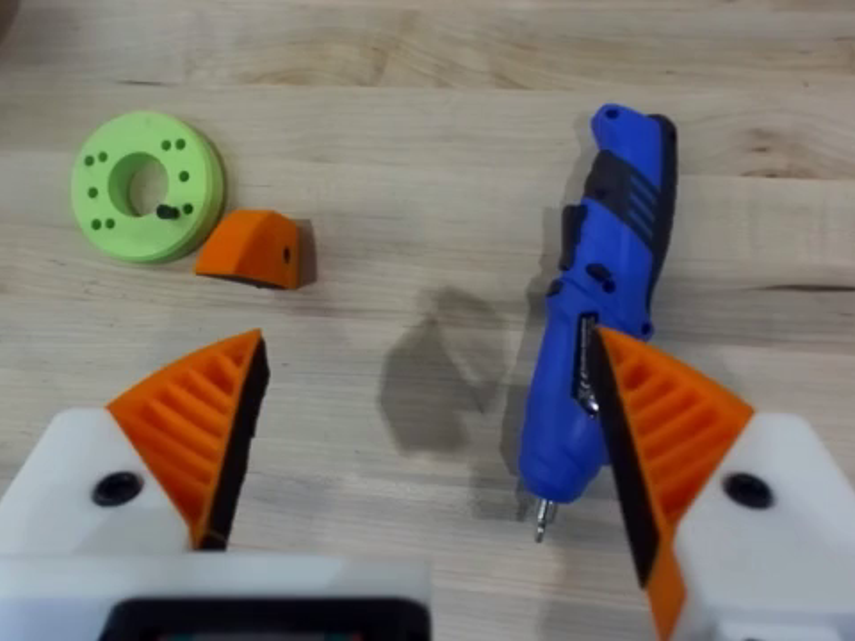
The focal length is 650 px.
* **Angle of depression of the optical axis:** 83°
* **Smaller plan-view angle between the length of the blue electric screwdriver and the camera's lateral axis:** 79°
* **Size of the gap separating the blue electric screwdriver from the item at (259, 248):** 13.6 cm
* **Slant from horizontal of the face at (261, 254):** 89°
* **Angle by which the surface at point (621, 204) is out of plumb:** 86°
